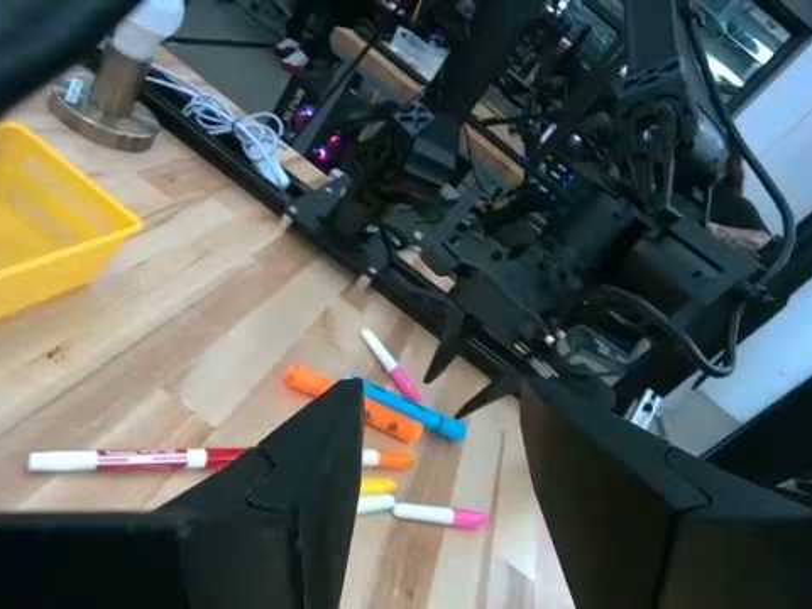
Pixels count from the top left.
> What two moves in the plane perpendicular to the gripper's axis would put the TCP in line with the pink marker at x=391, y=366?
left 1.7 cm, down 17.1 cm
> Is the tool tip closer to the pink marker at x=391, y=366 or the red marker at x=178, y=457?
red marker
